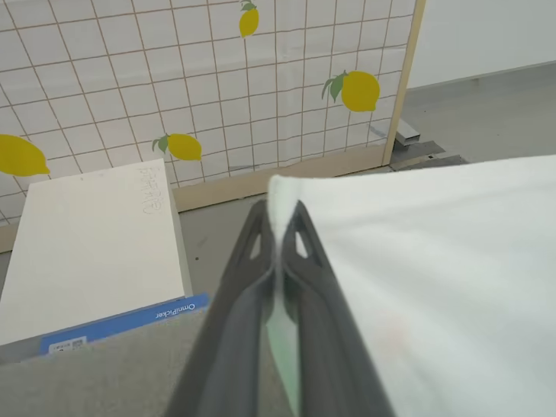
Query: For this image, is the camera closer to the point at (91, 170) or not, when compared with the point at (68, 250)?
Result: No
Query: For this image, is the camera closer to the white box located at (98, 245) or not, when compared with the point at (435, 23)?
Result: Yes
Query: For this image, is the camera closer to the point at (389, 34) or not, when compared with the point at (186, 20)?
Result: No
